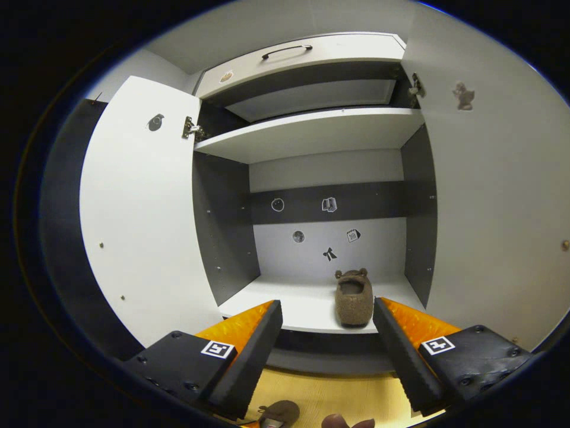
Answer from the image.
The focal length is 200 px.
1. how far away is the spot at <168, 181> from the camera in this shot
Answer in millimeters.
320mm
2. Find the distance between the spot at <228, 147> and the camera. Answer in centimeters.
42cm
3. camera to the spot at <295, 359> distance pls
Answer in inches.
15in
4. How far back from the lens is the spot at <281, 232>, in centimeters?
64cm
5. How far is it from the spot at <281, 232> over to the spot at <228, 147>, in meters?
0.35m
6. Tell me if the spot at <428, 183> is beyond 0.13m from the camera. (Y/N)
Y
